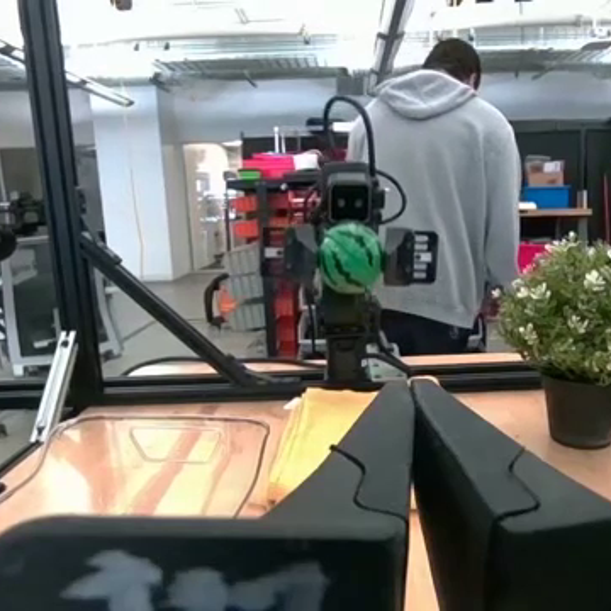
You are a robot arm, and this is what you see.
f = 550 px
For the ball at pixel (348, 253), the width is 5.5 centimetres.
